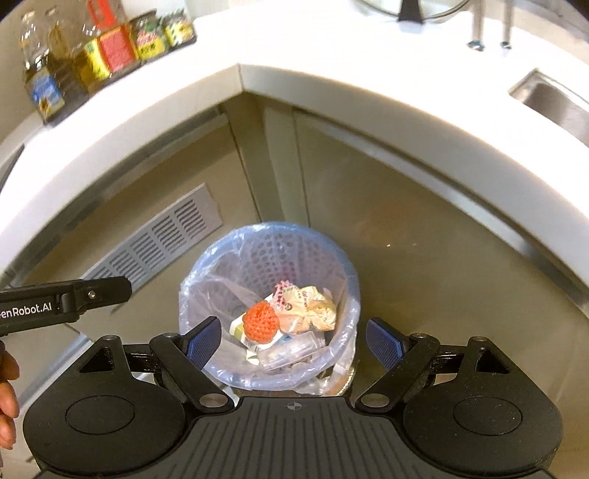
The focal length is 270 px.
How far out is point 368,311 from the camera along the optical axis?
0.419m

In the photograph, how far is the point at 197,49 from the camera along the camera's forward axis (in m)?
0.384

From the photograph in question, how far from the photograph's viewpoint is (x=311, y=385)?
0.343 metres

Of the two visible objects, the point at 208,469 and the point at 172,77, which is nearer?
the point at 208,469

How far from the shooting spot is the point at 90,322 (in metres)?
0.322

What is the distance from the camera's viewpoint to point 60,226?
223 millimetres

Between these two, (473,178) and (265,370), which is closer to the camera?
(473,178)

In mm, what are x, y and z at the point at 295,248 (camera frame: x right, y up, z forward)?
(4, 10, 430)

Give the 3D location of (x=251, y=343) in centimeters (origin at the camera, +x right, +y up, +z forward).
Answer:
(-6.3, -13.5, 40.3)

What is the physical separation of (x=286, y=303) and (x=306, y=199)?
0.155 m

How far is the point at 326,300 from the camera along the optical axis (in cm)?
40.7

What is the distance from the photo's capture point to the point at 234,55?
26.9 cm

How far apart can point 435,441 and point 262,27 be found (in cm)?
41.8

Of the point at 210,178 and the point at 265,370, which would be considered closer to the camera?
the point at 210,178

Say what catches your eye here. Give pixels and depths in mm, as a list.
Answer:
- orange knobbly ball (260, 321): 403 mm
- lined bin (342, 265): 364 mm

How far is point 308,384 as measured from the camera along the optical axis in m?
0.341

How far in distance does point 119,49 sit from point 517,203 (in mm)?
669

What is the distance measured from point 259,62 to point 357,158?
14.0 centimetres
